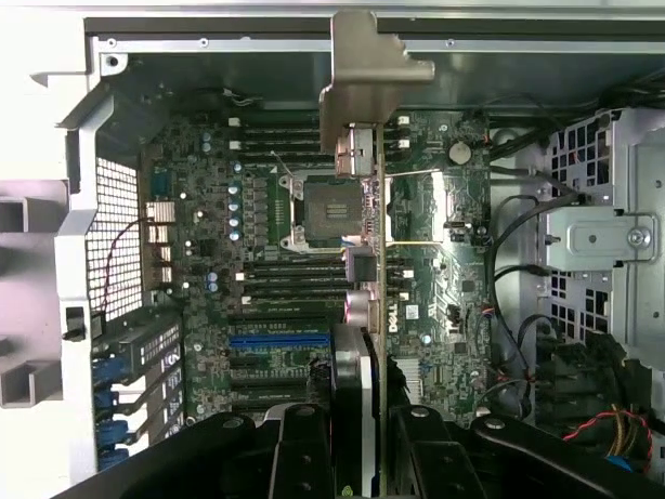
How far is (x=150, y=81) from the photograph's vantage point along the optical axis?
288mm

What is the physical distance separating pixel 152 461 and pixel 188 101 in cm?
32.0

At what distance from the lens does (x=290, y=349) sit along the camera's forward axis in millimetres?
391

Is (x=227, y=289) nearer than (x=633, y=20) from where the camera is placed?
No

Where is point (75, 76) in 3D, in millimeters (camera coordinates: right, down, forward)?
(-141, -95, 234)

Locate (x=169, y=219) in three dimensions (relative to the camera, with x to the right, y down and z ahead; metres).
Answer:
(-0.135, -0.025, 0.354)

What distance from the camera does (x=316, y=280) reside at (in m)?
0.388

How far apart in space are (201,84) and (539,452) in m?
0.307

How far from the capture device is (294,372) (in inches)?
15.44

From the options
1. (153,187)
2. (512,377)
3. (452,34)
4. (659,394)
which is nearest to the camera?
(452,34)

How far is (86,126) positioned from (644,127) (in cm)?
38.5

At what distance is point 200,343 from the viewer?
390 millimetres

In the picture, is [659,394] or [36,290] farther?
[36,290]

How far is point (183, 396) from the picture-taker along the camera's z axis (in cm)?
38.7

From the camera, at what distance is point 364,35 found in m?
0.109

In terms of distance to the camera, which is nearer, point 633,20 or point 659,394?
point 633,20

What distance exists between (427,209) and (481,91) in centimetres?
10.9

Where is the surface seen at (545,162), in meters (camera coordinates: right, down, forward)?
(0.207, -0.084, 0.411)

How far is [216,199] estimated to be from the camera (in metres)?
0.384

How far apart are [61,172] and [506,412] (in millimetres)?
476

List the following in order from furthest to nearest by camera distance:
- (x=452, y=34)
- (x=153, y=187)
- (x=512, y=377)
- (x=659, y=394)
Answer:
(x=512, y=377) → (x=153, y=187) → (x=659, y=394) → (x=452, y=34)

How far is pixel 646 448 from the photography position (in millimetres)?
314

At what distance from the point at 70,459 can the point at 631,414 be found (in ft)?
1.254
